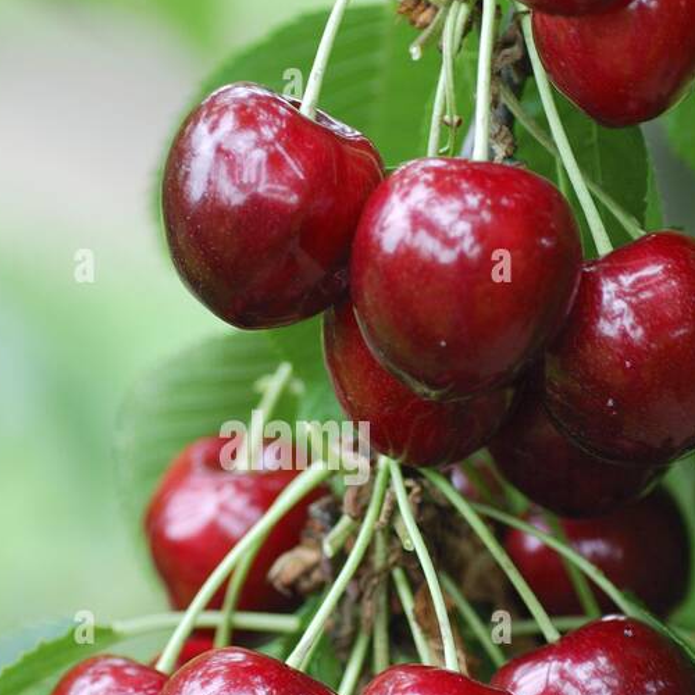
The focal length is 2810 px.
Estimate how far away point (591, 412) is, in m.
0.289
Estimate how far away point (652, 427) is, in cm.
28.6
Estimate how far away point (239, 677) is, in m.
0.294
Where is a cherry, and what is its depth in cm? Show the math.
Position in the image: (264, 205)
Edges: (264, 91), (264, 324)
Size in the image = 324 - 91 = 233 px
Actual size ≈ 2.4 cm
Depth = focal length × actual size / size in the image = 2810 × 2.4 / 233 = 28.9 cm
